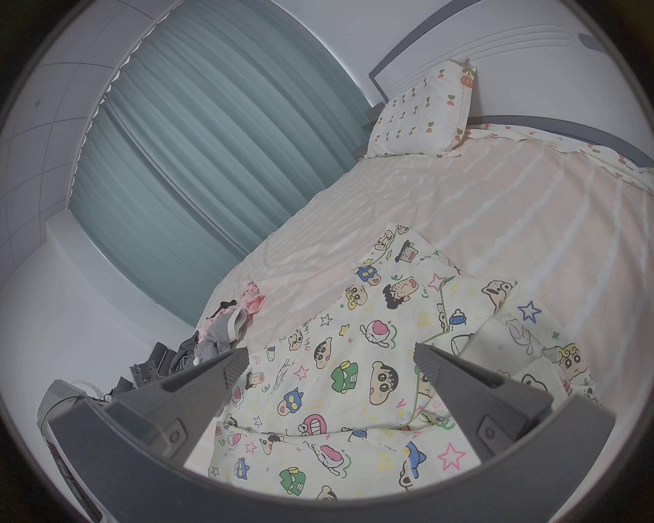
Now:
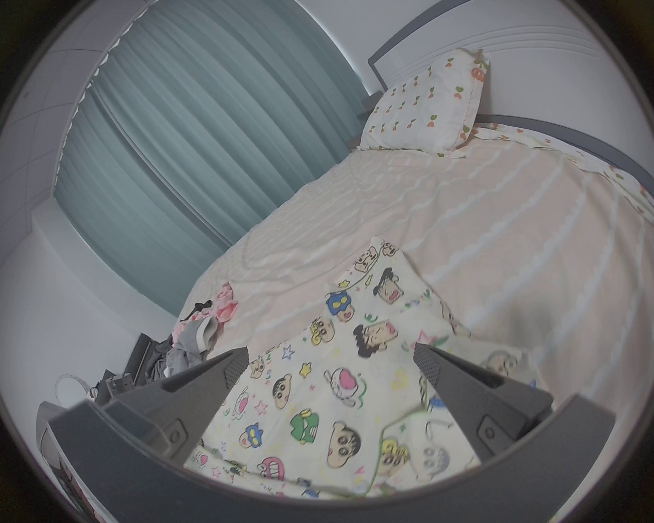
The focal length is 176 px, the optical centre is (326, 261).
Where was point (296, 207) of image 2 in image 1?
[312, 212]
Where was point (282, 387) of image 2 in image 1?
[323, 349]
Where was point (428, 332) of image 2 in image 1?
[440, 275]
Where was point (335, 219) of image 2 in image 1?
[352, 217]
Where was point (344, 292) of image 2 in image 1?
[370, 266]
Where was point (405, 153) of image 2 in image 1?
[409, 157]
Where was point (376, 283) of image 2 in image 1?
[397, 254]
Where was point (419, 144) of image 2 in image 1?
[420, 148]
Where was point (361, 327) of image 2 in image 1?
[389, 286]
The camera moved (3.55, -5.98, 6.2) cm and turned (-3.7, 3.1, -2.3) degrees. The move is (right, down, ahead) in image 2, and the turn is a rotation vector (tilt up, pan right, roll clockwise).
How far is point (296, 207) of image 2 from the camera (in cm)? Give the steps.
Match in image 1: (312, 212)
Lens distortion: small
Corrected for the turn = (312, 212) rotated by (3.7, -3.1, 2.3) degrees = (304, 198)
Shift in y = 198 - 207 = -9 px, too small to triangulate
Depth ~ 83.8 cm
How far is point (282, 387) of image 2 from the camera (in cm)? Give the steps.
Match in image 1: (323, 349)
Lens distortion: too large to triangulate
Depth ~ 23.4 cm
